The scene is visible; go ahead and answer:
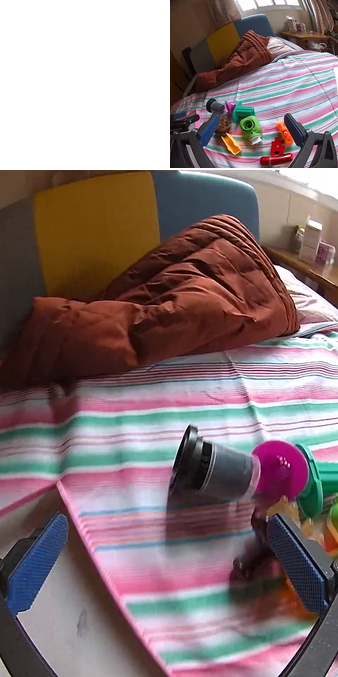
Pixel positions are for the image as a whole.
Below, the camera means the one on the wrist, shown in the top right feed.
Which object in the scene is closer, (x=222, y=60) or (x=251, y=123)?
(x=251, y=123)

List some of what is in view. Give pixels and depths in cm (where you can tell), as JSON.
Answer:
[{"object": "teal plastic spool", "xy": [242, 112], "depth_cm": 20.8}, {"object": "yellow scoop", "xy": [231, 145], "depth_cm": 16.0}, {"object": "shiny red metallic capsule", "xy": [276, 160]}, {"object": "glossy purple dome", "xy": [231, 106], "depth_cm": 23.1}, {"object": "bed", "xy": [292, 77], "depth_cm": 28.3}, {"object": "dark grey cup-shaped cylinder", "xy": [216, 106], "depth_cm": 24.4}]

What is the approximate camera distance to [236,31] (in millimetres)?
702

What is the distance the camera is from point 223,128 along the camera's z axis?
0.182 m

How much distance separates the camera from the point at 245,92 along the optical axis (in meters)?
0.305

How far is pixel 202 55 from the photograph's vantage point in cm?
80.0

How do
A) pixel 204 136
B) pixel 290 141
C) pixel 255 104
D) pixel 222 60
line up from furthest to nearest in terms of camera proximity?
pixel 222 60
pixel 255 104
pixel 290 141
pixel 204 136

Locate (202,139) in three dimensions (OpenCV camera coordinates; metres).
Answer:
(-0.052, 0.055, 0.052)

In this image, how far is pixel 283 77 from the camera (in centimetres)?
29.5

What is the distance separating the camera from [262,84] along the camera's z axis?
0.308 meters

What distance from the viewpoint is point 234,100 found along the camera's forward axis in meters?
0.293

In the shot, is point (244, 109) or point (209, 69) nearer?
point (244, 109)

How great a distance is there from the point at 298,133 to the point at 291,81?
0.234 m

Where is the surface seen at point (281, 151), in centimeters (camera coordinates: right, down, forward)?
(6.1, 14.3, 11.7)

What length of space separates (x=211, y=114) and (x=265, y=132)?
0.227 m

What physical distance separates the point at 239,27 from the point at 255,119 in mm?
870

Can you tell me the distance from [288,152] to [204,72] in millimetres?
1134

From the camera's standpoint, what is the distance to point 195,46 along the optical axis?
2.470 ft
